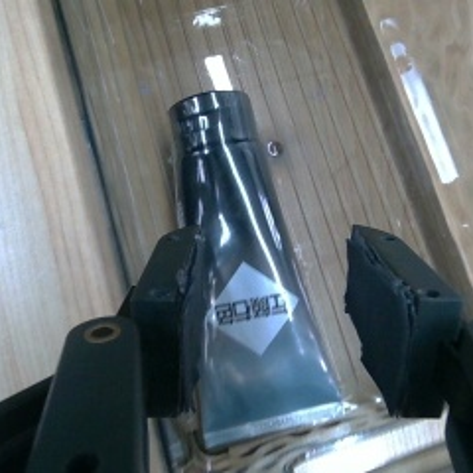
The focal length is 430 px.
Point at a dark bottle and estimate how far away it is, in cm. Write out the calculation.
Pixel: (267, 391)
Opposite edges: (193, 98), (275, 431)
Span in pixels = √((275 − 193)² + (431 − 98)²) = 343 px
Physical span ≈ 13.8 cm
Depth = focal length × physical span / span in pixels = 430 × 13.8 / 343 = 17.3 cm
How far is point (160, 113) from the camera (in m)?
0.21
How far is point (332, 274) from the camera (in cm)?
20.7
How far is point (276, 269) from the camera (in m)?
0.17
